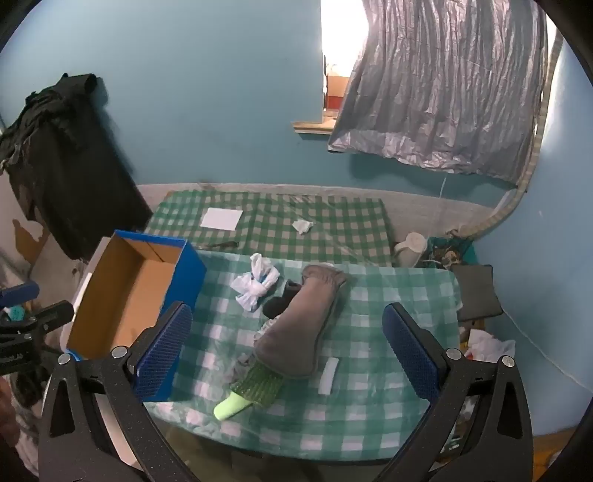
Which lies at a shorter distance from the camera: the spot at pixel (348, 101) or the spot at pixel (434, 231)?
spot at pixel (348, 101)

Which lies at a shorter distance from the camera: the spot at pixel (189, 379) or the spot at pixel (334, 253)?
spot at pixel (189, 379)

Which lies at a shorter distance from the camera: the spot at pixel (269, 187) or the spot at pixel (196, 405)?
spot at pixel (196, 405)

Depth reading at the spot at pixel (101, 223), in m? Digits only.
0.940

